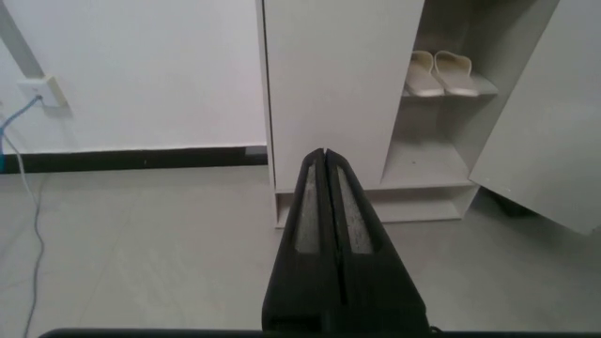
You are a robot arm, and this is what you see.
Operator: From where the camera is, is point (436,81) the more distant one compared to point (198,134)?
Robot: No.
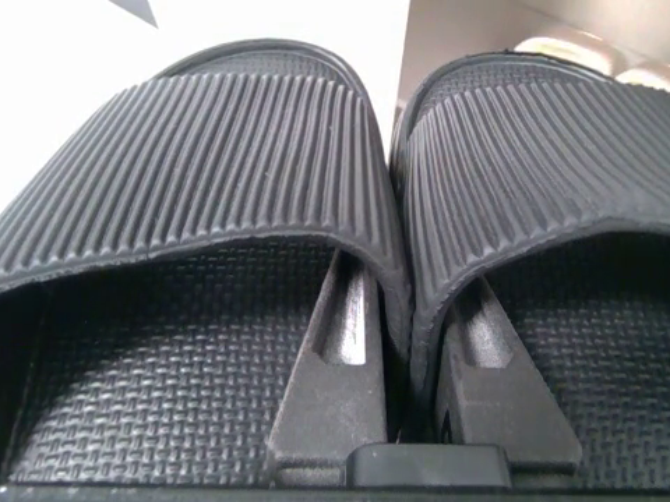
Operator: From where the camera is, is point (645,50) the more distant one compared to point (42,361)?
Robot: Yes.
